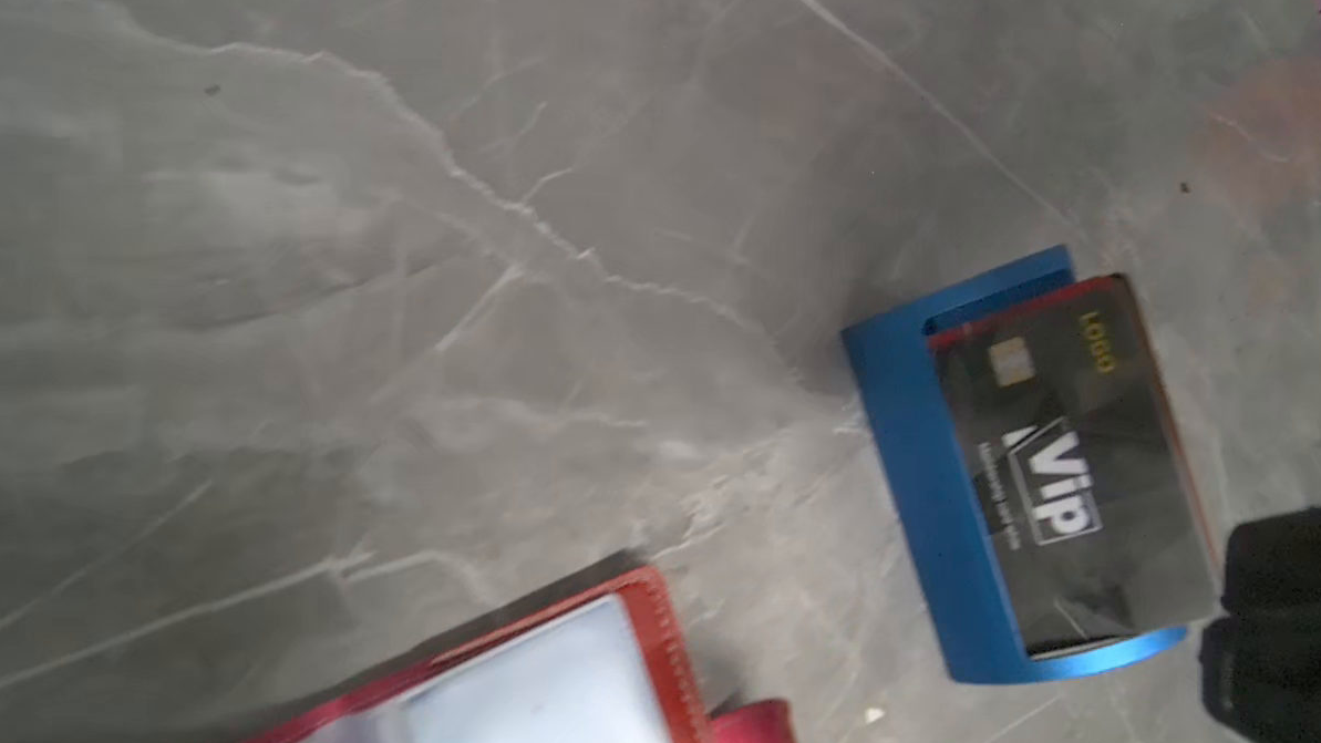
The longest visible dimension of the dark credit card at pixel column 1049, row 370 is 3.4 inches.
